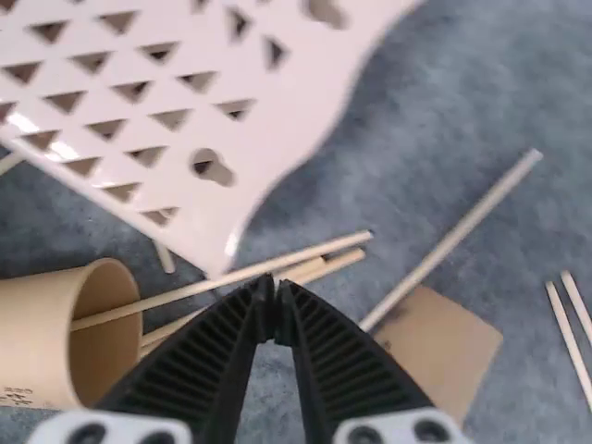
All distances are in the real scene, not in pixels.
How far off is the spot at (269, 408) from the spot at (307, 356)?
18.8 centimetres
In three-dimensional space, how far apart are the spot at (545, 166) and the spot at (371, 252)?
11.4 centimetres
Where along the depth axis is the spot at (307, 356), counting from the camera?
9.7 centimetres
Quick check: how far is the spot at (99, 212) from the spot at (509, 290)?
24.6 centimetres
